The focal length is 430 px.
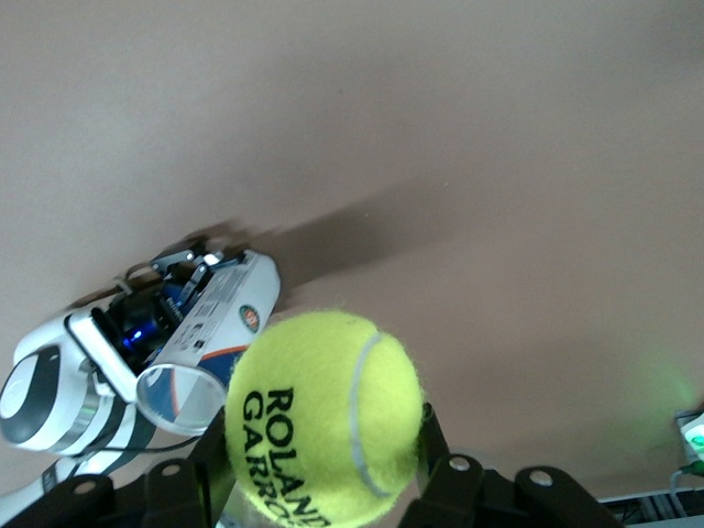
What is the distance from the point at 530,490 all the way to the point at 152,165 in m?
0.462

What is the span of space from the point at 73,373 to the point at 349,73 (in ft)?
1.482

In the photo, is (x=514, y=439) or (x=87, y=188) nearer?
(x=87, y=188)

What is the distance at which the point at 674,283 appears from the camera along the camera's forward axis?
465 mm

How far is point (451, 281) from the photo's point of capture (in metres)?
0.493

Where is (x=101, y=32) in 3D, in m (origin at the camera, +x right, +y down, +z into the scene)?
(-0.229, -0.211, 0.381)

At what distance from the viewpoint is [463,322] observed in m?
0.525

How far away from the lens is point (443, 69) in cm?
37.1

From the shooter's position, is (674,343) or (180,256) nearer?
(180,256)

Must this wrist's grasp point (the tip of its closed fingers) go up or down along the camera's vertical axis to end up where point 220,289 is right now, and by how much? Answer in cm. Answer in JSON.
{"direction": "up", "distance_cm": 3.7}

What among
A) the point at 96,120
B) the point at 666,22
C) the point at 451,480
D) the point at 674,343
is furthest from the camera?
the point at 674,343

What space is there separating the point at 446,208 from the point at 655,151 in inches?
7.74

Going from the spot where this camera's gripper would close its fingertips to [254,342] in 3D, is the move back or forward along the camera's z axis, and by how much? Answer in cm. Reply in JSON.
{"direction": "back", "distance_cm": 2.6}

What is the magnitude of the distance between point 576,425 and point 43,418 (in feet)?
2.225

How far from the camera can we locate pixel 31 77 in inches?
16.15

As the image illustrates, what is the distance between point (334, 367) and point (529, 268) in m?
0.406

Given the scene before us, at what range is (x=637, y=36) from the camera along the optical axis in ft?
1.127

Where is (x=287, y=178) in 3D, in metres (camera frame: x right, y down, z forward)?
(-0.070, -0.091, 0.444)

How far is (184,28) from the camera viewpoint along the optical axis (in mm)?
373

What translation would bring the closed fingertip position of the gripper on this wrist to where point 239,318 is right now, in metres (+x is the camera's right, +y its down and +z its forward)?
(-0.093, -0.012, 0.219)

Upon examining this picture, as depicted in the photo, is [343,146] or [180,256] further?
[180,256]

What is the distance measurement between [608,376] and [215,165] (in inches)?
21.62

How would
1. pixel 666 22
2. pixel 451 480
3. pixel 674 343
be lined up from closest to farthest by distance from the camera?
pixel 451 480 < pixel 666 22 < pixel 674 343

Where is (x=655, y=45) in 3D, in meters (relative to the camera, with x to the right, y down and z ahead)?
(0.246, -0.180, 0.346)

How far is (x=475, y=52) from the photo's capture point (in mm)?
361

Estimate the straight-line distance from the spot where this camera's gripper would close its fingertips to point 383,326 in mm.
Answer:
382

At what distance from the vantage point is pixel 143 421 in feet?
1.738
